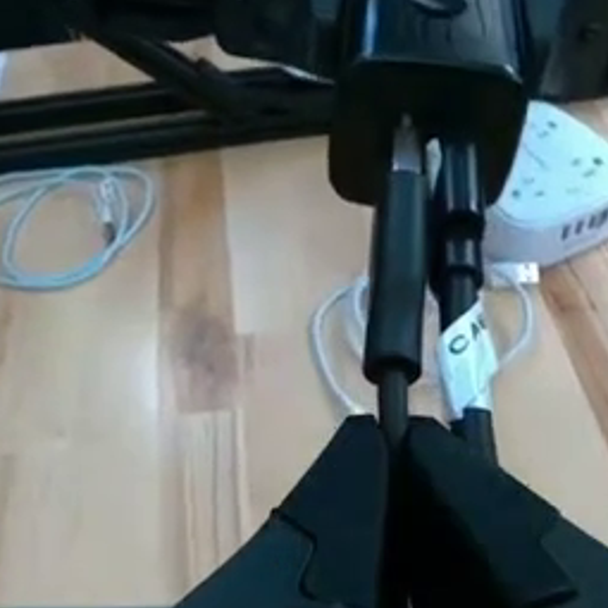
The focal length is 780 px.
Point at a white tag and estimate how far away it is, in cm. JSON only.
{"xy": [466, 346], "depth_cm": 10.8}
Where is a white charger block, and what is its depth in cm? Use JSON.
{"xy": [561, 213], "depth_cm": 45.6}
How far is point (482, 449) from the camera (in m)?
0.103
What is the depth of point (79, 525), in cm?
38.7
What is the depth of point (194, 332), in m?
0.465
